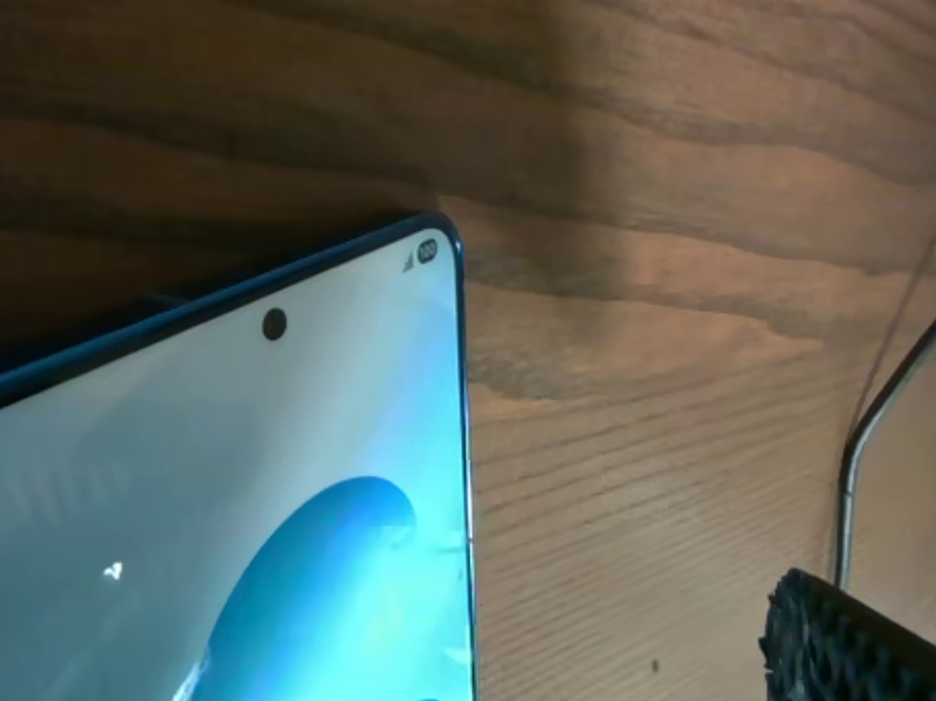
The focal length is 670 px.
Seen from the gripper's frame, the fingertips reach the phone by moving 1.4 inches to the left, 0.8 inches up and 0.4 inches back.
